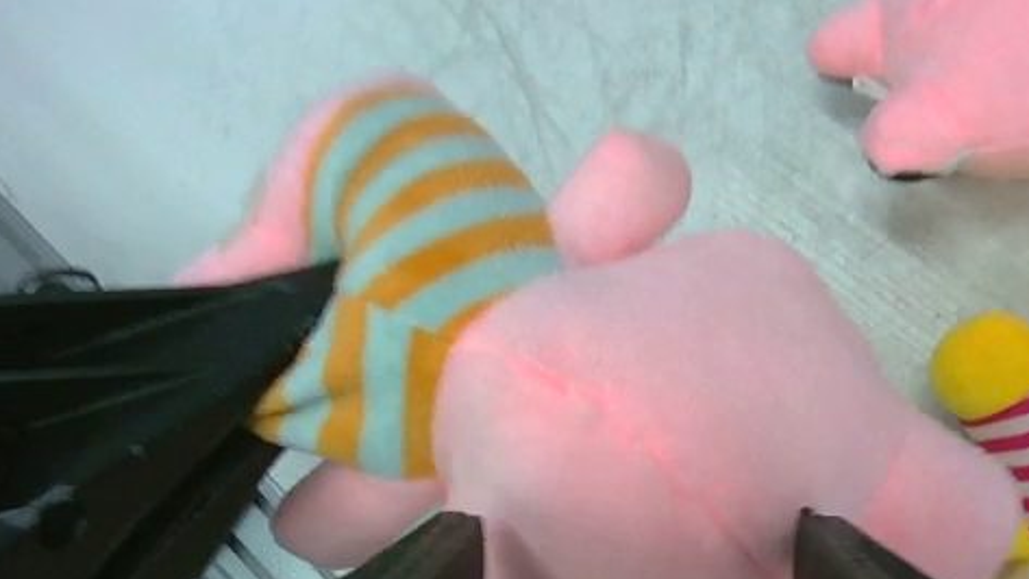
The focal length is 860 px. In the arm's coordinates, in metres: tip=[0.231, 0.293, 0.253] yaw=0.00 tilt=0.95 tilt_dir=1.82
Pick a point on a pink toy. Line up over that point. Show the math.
Pink toy: at (647, 412)
Where the gripper would land: (635, 515)
Gap right in the picture ≈ 0.003 m
Gap up in the picture ≈ 0.019 m
Picture right, in the arm's axes = (cos(yaw), sin(yaw)) = (cos(0.00), sin(0.00)) = (1.000, 0.000)
Picture up, in the arm's axes = (-sin(yaw), cos(yaw)) = (0.000, 1.000)
Move = gap right * picture right + gap up * picture up = 0.003 * (1.000, 0.000) + 0.019 * (0.000, 1.000) = (0.003, 0.019) m
New position = tip + move = (0.231, 0.293) + (0.003, 0.019) = (0.234, 0.312) m
Distance to move = sqrt(0.003^2 + 0.019^2) = 0.019 m
Lined up before moving (within 0.02 m)? 0.019 < 0.02, so yes
